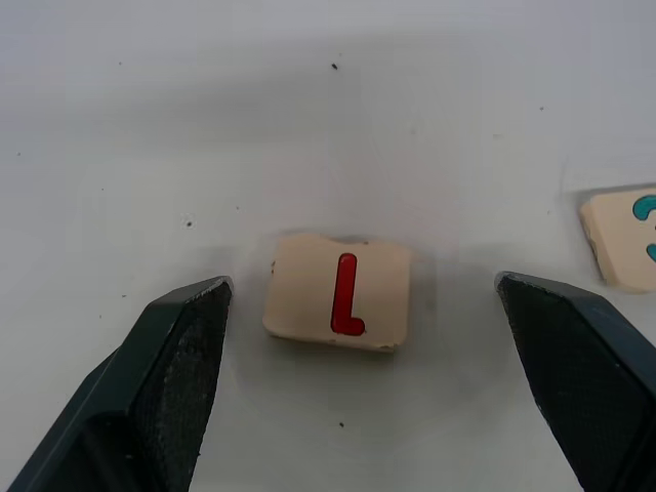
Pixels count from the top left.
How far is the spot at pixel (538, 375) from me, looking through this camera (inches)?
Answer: 3.2
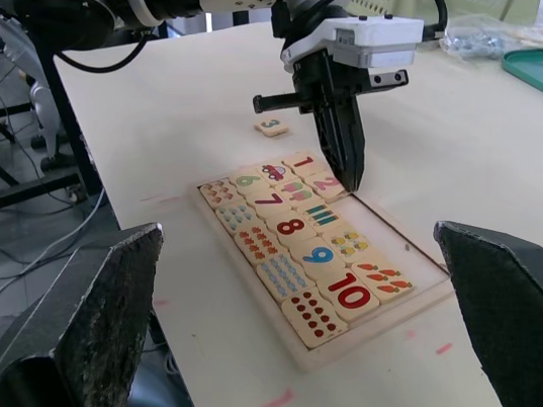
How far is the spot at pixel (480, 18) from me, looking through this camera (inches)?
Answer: 27.5
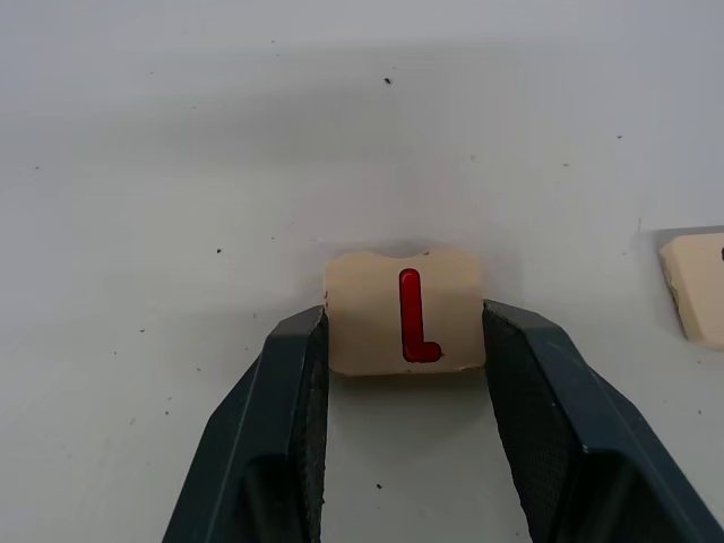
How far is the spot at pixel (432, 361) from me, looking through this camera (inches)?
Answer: 3.6
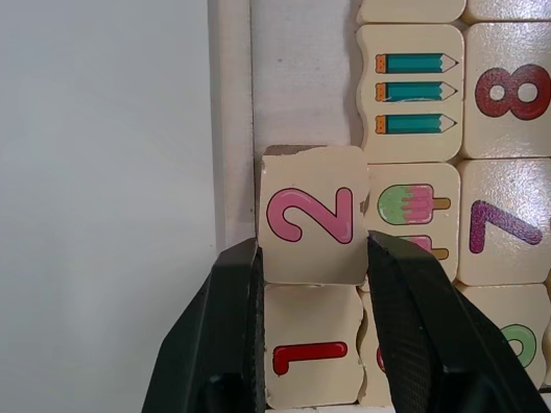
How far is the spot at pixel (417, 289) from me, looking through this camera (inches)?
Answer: 2.9
